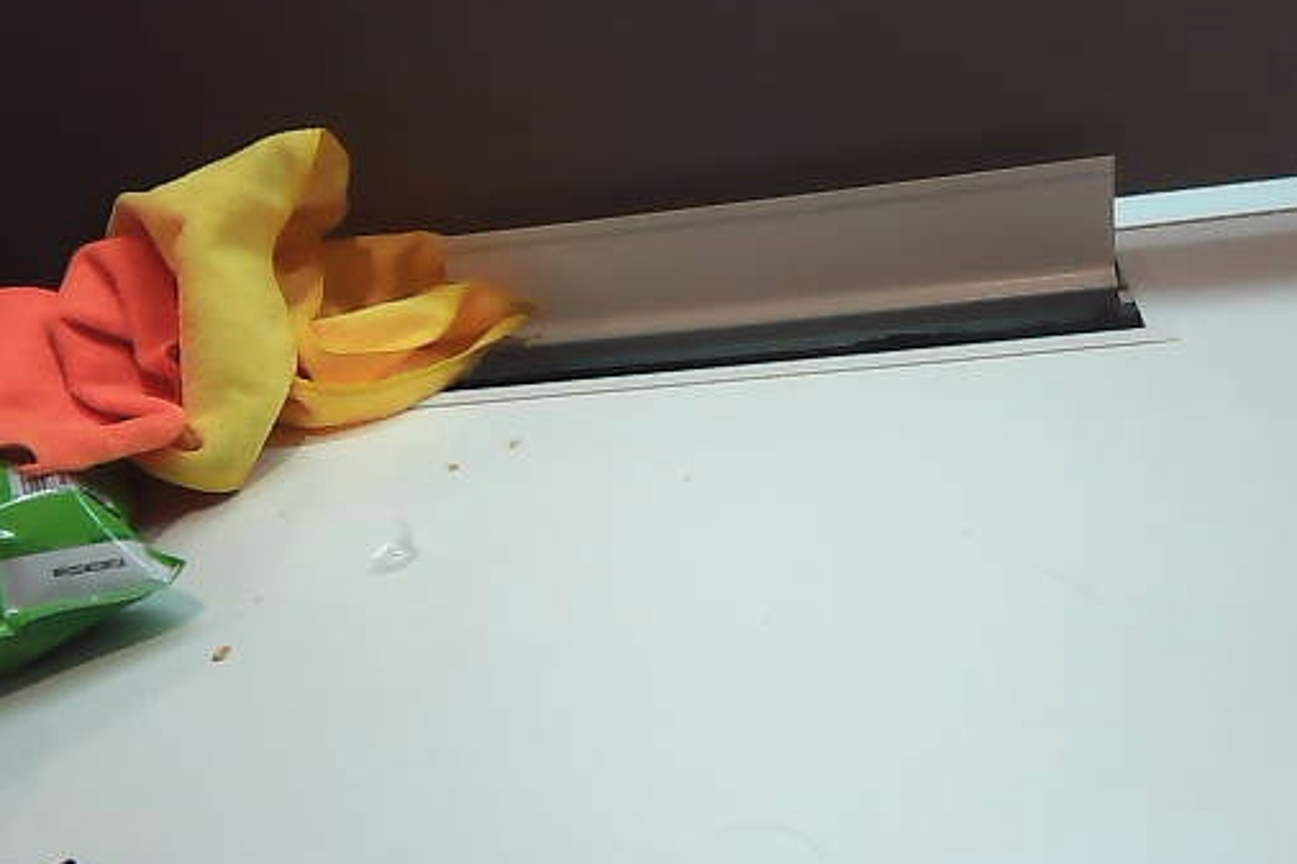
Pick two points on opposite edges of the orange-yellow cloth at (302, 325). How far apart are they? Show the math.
True span ≈ 13.8 cm
Opposite edges: (223, 159), (348, 422)
Span in pixels = √((348 − 223)² + (422 − 159)²) = 291 px
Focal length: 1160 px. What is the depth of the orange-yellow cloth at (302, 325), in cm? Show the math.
Depth = focal length × true span ÷ span in pixels = 1160 × 13.8 ÷ 291 = 55.0 cm
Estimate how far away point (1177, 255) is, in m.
0.609
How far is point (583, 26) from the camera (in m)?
0.621
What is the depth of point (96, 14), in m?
0.655
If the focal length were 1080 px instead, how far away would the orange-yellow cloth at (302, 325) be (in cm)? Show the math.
Depth = focal length × true span ÷ span in pixels = 1080 × 13.8 ÷ 291 = 51.2 cm
